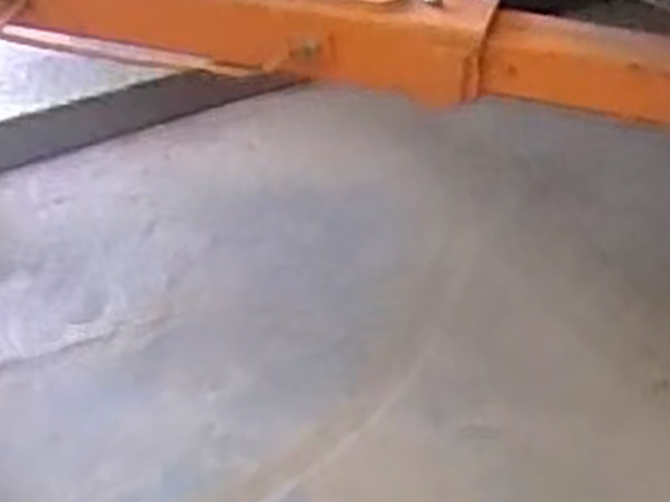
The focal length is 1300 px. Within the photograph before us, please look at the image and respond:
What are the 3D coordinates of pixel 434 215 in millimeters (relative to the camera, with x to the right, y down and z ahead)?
(105, -38, 1363)

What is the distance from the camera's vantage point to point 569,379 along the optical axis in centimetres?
121.2

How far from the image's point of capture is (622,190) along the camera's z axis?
143.1 cm

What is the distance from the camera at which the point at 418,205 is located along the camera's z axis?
137.5cm

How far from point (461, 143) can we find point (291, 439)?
0.446 metres

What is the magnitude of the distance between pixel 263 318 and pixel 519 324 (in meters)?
0.248

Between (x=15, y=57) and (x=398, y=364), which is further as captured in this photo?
(x=15, y=57)

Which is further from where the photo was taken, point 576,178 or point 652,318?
point 576,178

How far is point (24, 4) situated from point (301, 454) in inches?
17.99

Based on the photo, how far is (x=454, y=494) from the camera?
42.80 inches

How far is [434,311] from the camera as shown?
1267 mm

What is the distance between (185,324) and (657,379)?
0.441 m

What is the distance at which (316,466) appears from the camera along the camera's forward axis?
1125 mm

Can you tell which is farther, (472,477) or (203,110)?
(203,110)

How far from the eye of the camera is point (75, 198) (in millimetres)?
1331

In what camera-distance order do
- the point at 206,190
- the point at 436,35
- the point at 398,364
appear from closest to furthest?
the point at 436,35, the point at 398,364, the point at 206,190

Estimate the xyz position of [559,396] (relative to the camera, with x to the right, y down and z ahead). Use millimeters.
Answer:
(205, 132, 1197)

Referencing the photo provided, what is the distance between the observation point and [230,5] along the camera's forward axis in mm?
1077

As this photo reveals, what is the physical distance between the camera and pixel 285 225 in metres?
1.322

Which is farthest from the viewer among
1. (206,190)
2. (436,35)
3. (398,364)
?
(206,190)

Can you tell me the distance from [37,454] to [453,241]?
46.8cm

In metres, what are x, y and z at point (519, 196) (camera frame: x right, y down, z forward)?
(0.201, -0.059, 1.410)

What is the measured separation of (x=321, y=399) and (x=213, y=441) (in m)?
0.105
